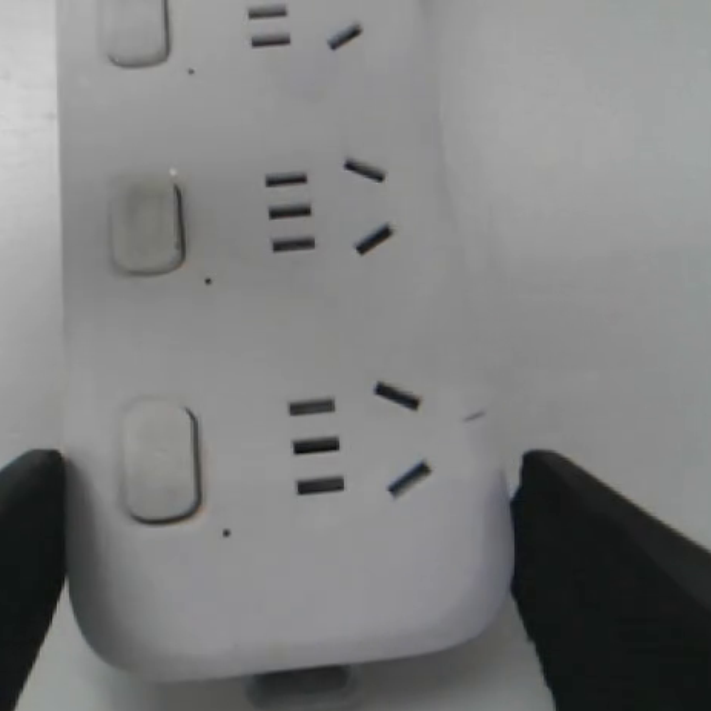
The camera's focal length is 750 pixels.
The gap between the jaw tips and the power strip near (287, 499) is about 1.0 centimeters.
